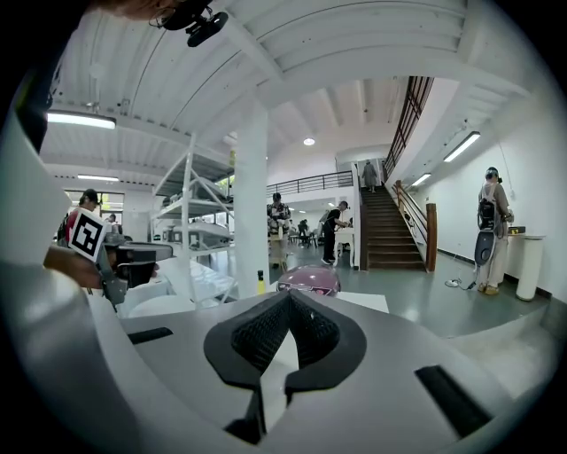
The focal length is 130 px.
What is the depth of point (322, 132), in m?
6.45
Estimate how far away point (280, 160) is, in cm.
765.9
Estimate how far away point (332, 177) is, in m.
6.48
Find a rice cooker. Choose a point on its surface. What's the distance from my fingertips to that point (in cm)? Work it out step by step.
Where the fingertips would meet: at (282, 288), depth ≈ 10.7 cm
Rice cooker: at (308, 279), depth ≈ 52.3 cm
Ahead = object depth − fingertip depth = 52.3 − 10.7 = 41.6 cm
Right of the fingertips ≈ 8.1 cm
Down from the fingertips ≈ 16.7 cm
Straight-line distance = √(ahead² + right² + down²) = √(41.6² + 8.1² + 16.7²) = 45.6 cm
